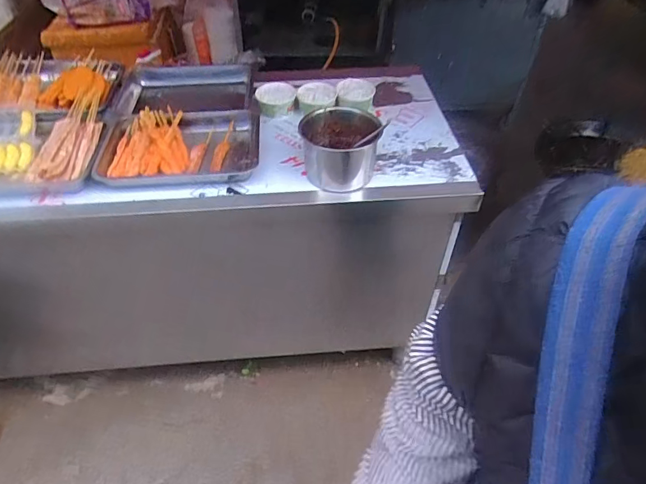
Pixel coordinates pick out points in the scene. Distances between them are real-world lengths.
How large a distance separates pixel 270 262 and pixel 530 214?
3.123 ft

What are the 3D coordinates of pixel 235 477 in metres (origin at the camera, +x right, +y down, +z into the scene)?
(-0.250, 0.675, 1.282)

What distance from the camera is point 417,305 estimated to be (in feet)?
4.475

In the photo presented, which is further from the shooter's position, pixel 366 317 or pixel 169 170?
pixel 366 317

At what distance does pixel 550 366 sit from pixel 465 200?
0.840 meters

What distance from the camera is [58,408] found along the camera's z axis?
1.490 metres

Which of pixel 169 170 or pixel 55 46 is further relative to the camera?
pixel 55 46

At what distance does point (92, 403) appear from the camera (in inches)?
58.85

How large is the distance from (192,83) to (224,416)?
1077mm

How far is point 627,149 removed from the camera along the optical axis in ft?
5.854

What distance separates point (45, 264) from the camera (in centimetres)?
105.8

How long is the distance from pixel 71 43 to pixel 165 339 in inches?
65.84

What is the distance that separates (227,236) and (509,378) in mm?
880

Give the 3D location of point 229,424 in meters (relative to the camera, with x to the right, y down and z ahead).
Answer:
(-0.302, 0.593, 1.451)

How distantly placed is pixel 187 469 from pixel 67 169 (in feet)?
3.075

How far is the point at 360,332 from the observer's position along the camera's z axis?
1.432m

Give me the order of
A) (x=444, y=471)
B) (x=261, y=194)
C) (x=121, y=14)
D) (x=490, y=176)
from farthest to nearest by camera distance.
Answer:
(x=121, y=14) > (x=490, y=176) > (x=261, y=194) > (x=444, y=471)

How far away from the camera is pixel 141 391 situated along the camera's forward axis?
1518 millimetres

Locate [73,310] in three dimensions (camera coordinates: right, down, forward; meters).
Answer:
(-0.663, 0.183, 1.192)

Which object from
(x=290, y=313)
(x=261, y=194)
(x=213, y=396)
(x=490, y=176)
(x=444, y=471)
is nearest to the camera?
(x=444, y=471)

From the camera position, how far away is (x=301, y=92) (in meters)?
1.264

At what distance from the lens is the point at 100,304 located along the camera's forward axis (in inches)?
46.02
